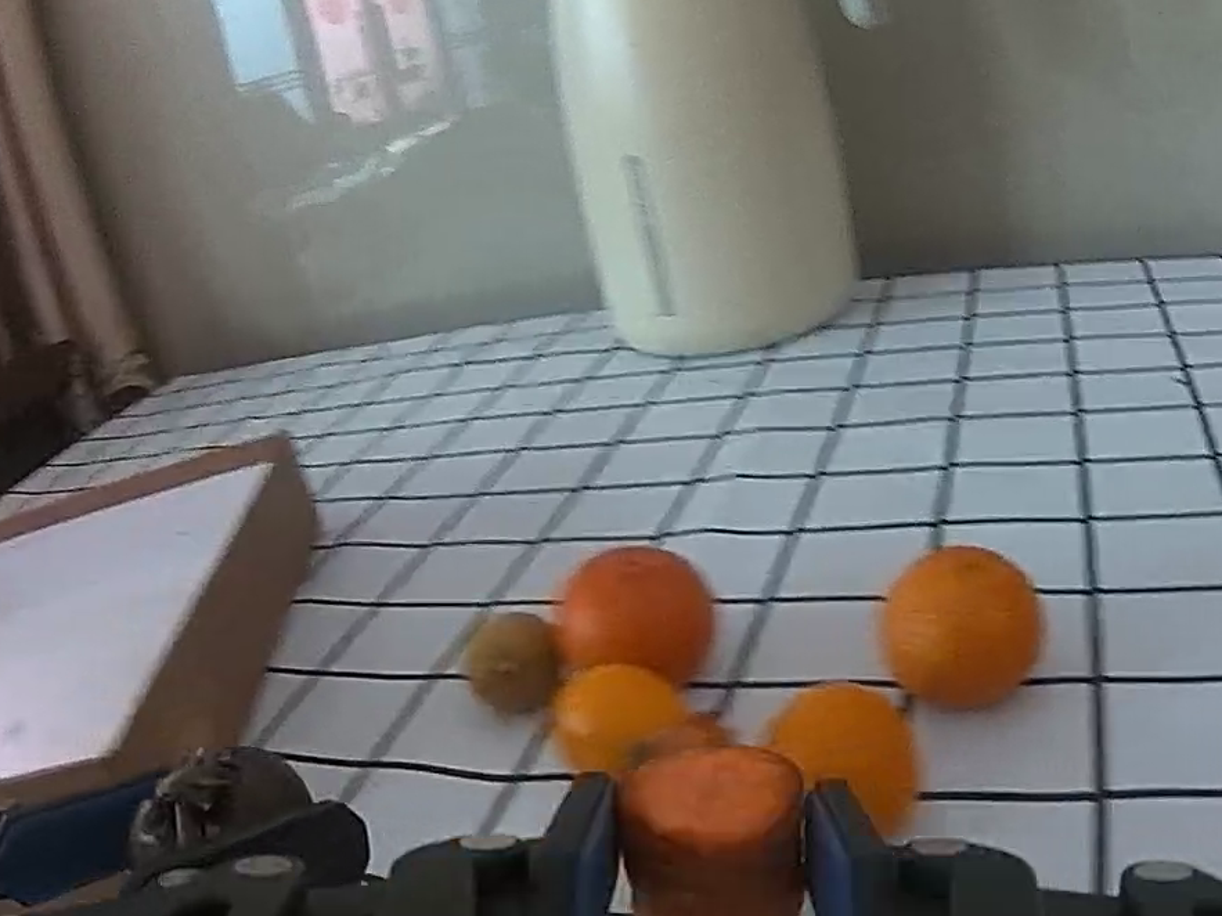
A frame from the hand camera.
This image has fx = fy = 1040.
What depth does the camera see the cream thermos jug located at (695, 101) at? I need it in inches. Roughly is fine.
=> approx. 17in
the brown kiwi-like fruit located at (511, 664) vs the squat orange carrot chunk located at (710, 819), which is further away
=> the brown kiwi-like fruit
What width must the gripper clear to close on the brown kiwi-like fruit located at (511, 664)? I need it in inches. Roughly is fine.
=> approx. 1in
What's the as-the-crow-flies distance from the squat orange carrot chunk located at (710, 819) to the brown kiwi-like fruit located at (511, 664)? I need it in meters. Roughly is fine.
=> approx. 0.15m
